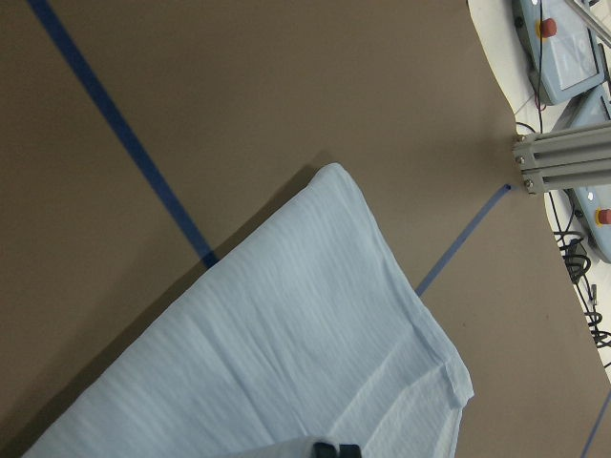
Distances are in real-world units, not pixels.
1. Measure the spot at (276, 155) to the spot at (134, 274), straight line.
13.6 cm
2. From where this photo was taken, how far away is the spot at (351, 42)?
38.9 cm
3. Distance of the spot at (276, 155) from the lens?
34.0 cm
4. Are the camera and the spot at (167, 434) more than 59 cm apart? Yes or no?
no
